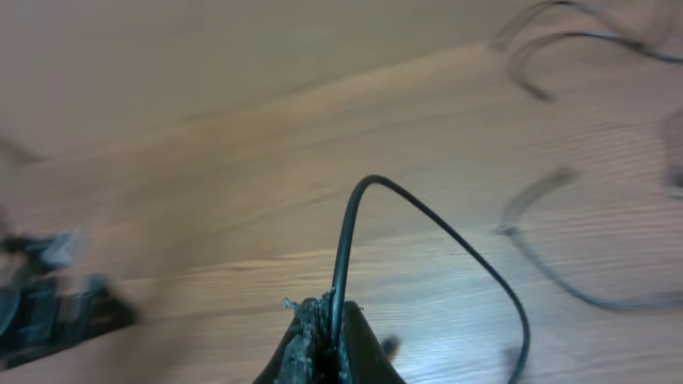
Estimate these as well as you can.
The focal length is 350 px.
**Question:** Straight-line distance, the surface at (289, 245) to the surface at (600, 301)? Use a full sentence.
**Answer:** The surface at (289, 245) and the surface at (600, 301) sit about 392 mm from each other.

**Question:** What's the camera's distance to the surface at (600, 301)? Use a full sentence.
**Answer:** The distance from the camera to the surface at (600, 301) comes out to 369 mm.

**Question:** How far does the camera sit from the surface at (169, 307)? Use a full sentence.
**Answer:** The depth of the surface at (169, 307) is 537 mm.

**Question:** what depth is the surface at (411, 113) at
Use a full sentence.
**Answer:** From where the picture was taken, the surface at (411, 113) is about 591 mm away.

